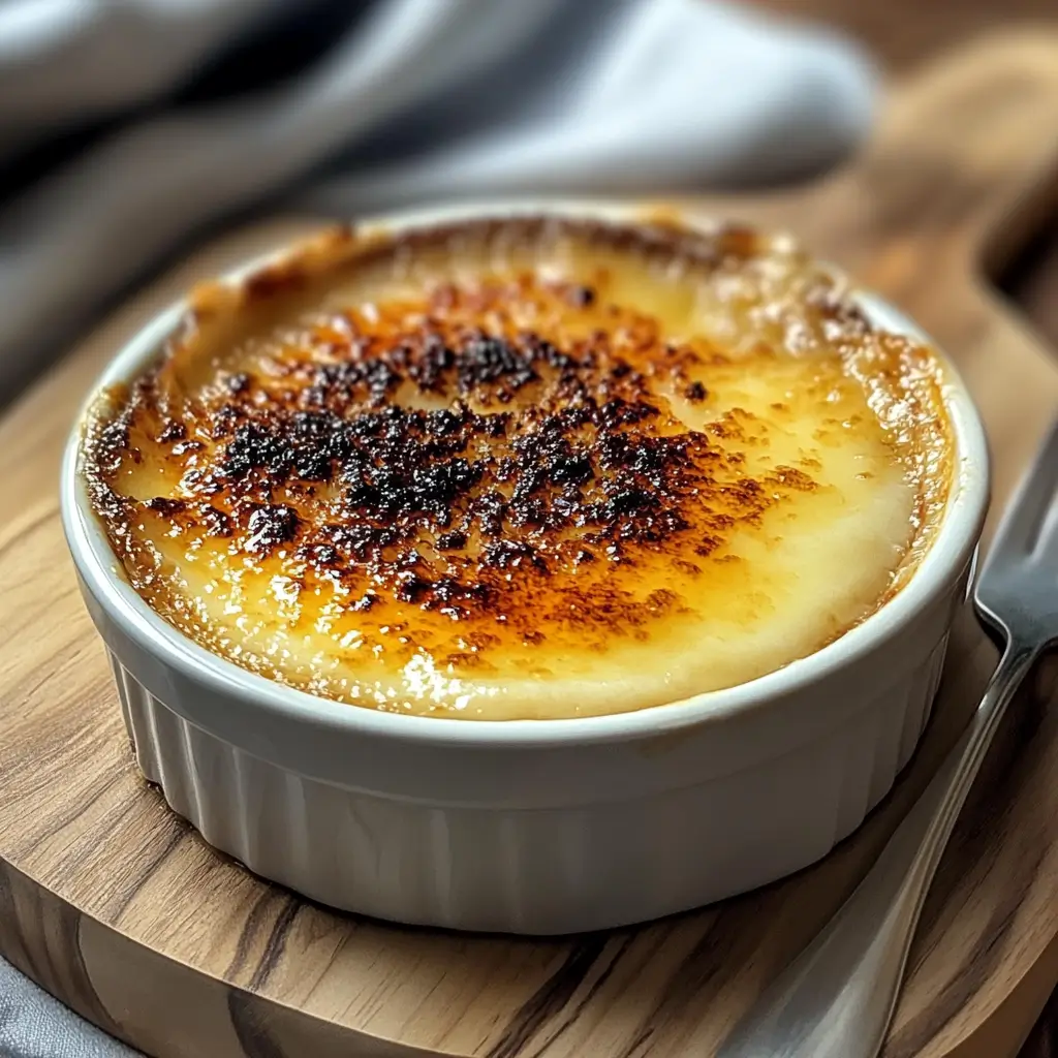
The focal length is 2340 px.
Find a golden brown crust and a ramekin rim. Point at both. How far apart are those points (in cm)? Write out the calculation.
Golden brown crust: pixel (479, 439), depth ≈ 31.4 cm
Ramekin rim: pixel (530, 733), depth ≈ 26.6 cm
Difference in the image plane ≈ 3.6 cm
Depth difference = 31.4 - 26.6 = 4.8 cm
Straight-line distance = sqrt(difference in the image plane^2 + depth difference^2) = sqrt(3.6^2 + 4.8^2) = 6.0 cm
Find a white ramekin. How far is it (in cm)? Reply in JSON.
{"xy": [532, 774], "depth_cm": 26.7}
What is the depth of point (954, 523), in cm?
29.3
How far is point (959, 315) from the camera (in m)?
0.411
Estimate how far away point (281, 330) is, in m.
0.343
